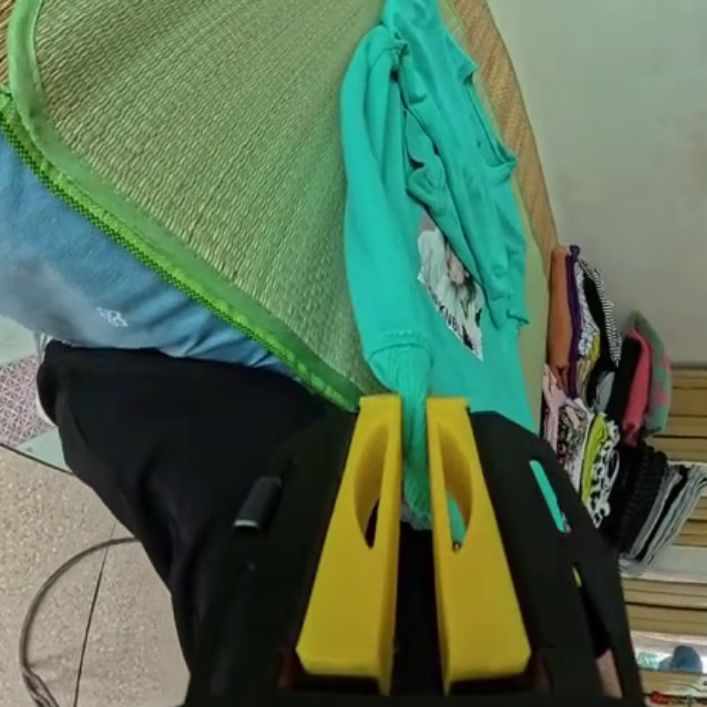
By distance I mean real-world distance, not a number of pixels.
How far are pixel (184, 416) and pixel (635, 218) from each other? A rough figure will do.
194 cm.
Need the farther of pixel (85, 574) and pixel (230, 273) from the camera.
Pixel (85, 574).
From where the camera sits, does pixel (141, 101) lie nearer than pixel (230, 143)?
Yes.
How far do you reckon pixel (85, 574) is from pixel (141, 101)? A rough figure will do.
106 cm.
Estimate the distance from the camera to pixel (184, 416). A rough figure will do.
41 cm.
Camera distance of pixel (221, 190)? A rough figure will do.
36 cm.
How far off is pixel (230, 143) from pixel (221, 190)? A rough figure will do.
5 cm.
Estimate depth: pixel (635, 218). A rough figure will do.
159 cm.
